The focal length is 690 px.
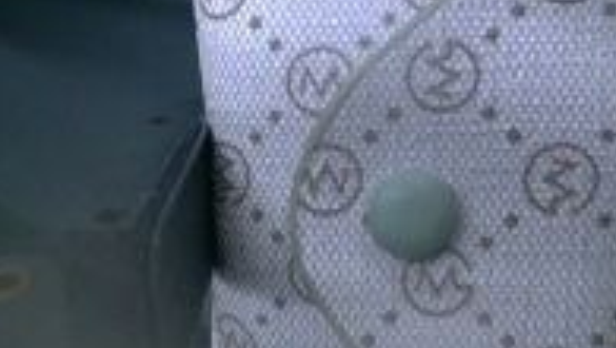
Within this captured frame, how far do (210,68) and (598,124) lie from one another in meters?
0.046

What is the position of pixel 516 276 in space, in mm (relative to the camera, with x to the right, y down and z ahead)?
(24, 12, 80)

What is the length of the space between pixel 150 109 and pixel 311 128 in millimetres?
116

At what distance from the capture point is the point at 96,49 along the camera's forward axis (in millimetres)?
196

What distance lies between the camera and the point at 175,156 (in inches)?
3.28

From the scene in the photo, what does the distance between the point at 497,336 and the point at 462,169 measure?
0.81 inches

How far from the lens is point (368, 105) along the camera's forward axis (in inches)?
3.06

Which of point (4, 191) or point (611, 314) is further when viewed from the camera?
point (4, 191)

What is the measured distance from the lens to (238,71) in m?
0.082

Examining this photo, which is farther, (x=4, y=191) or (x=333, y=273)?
(x=4, y=191)

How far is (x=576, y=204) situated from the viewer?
0.253ft

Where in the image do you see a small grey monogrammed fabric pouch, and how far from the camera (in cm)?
(431, 121), 7.7 cm

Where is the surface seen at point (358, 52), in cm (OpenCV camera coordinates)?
(0.6, -1.4, 7.7)

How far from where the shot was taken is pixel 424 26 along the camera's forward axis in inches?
2.94

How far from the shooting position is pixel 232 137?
0.084m

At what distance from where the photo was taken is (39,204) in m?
0.203

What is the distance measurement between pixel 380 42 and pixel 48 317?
0.043 metres

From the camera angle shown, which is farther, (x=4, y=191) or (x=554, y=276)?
(x=4, y=191)
